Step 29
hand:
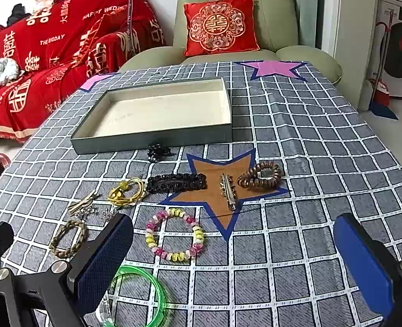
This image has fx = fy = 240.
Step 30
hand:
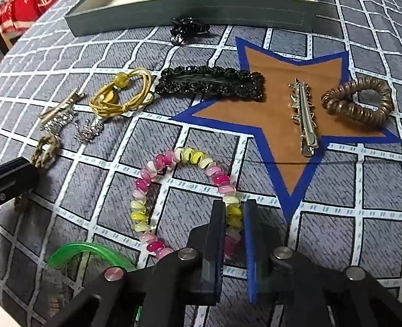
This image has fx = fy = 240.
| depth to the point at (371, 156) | 5 inches |
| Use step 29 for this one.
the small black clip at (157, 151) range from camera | 15 inches |
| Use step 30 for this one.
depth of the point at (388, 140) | 5 inches |
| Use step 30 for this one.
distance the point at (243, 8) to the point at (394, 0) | 12 inches |
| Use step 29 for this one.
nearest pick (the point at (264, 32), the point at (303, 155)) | the point at (303, 155) |
